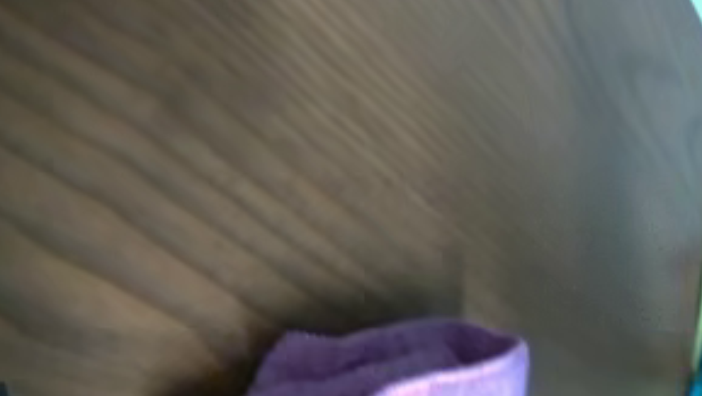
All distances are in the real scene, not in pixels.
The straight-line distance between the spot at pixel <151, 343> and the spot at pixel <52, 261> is 4.0 centimetres.
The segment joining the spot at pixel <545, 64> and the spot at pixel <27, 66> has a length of 27.7 centimetres.
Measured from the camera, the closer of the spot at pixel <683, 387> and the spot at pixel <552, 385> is the spot at pixel <552, 385>.
